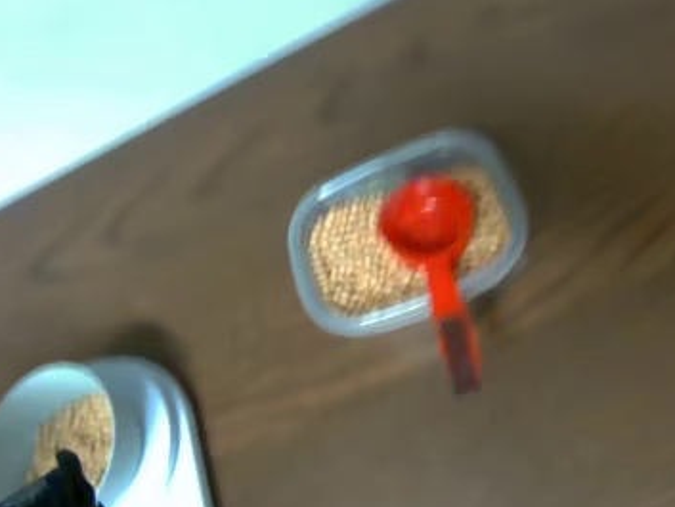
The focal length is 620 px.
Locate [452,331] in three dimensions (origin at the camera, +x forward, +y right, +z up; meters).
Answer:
(0.375, 0.071, -0.048)

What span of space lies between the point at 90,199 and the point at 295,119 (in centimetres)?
22.9

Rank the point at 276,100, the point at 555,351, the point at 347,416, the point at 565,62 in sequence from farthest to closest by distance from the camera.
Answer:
1. the point at 276,100
2. the point at 565,62
3. the point at 347,416
4. the point at 555,351

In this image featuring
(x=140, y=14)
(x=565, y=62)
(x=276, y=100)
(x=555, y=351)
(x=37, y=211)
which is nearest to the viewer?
(x=555, y=351)

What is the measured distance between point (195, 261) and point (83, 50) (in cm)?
20.5

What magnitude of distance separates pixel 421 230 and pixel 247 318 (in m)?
0.18

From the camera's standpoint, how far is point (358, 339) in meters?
0.48

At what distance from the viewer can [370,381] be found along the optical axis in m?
0.47

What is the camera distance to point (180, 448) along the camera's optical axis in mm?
476

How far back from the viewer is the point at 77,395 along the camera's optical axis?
1.612ft

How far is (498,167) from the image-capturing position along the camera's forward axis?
42.0cm

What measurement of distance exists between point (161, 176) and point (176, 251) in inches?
3.48

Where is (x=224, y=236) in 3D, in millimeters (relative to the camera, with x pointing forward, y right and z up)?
(568, -100, 15)

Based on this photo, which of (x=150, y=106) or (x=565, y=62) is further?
(x=150, y=106)

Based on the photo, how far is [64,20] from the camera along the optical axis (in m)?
0.53

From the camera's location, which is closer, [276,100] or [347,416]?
[347,416]

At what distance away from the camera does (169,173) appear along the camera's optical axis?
622 millimetres

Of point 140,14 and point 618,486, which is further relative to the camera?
point 140,14

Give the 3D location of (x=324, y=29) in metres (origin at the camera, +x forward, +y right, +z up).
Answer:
(0.612, -0.011, 0.217)

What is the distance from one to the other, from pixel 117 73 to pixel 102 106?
4.3 centimetres

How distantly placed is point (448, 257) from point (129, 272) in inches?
12.94

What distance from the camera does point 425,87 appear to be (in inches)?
21.74

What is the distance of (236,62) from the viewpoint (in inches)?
24.29
